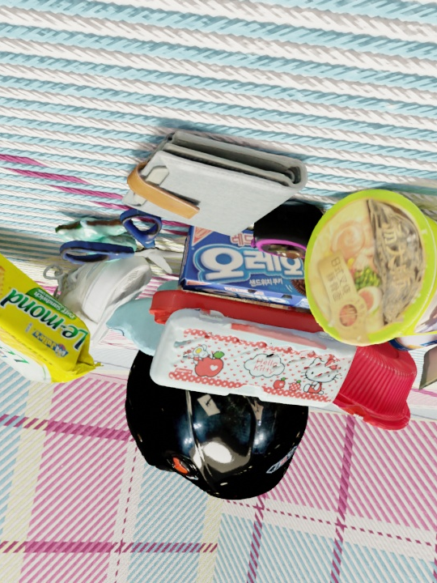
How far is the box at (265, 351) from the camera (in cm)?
71.9
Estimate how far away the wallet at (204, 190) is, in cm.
53.1
